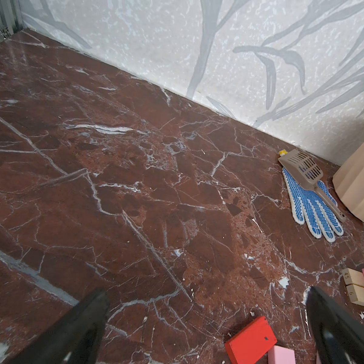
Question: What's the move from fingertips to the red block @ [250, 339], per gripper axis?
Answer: right: 5.2 centimeters / down: 17.3 centimeters / forward: 7.3 centimeters

